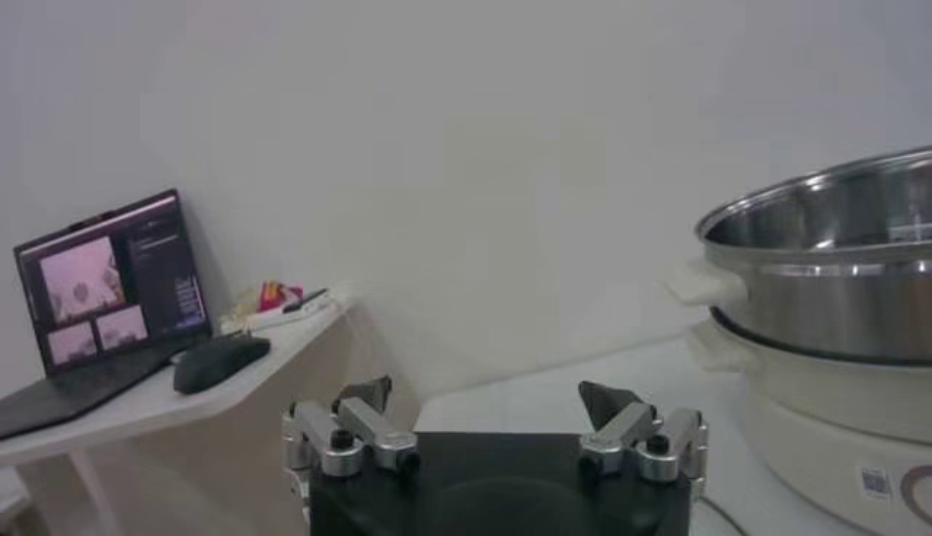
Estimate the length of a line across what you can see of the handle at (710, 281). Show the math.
True size ~ 6.0 cm
Edges: (664, 281), (743, 281)
Apparent size = 743 - 664 = 79 px
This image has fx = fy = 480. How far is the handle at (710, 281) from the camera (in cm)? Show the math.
Distance = focal length * true size / apparent size = 480 * 6.0 / 79 = 36.5 cm
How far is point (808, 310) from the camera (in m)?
0.32
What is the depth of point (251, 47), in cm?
72.3
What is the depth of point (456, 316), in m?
0.77
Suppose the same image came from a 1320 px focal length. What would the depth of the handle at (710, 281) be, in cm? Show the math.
Distance = focal length * true size / apparent size = 1320 * 6.0 / 79 = 100.3 cm
